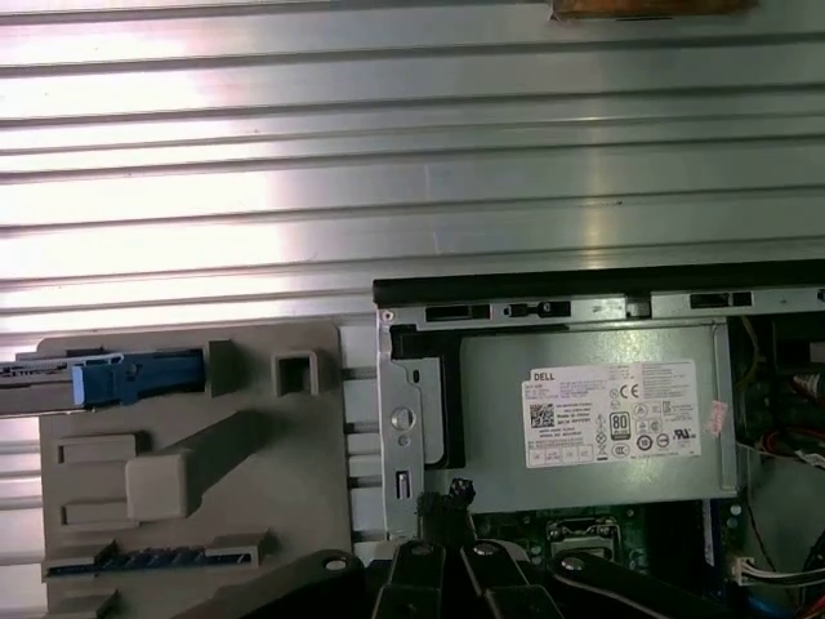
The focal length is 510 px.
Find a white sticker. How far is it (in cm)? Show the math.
Location: (620, 412)
Endpoints: (523, 419), (698, 406)
Size in the image = √((698 - 523)² + (419 - 406)²) = 175 px
True size ≈ 7.7 cm
Distance = focal length · true size / size in the image = 510 · 7.7 / 175 = 22.4 cm
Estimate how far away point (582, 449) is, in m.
0.219
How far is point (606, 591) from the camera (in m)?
0.098
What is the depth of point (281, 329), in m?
0.370
